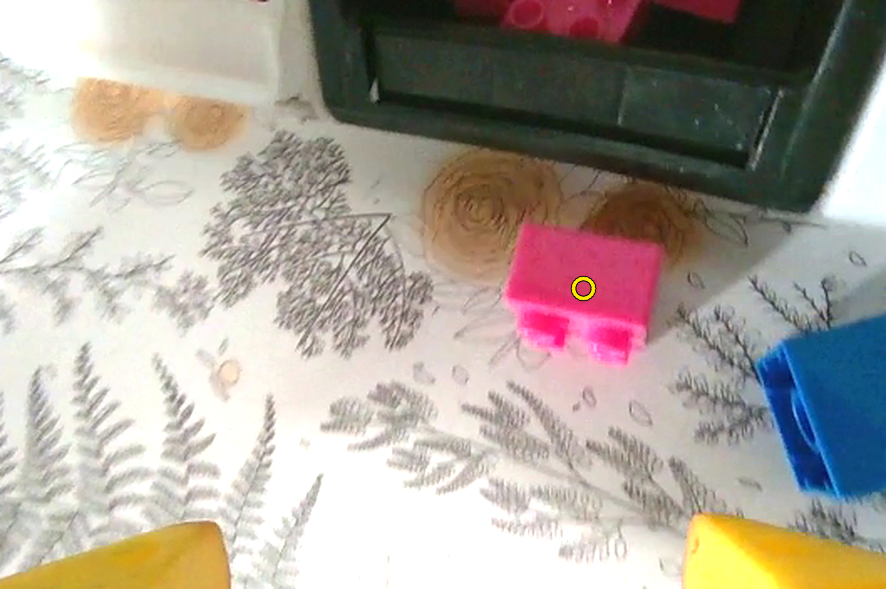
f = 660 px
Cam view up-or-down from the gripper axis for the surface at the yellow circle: up
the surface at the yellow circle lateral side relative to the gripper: right
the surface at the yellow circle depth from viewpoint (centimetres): 14.2
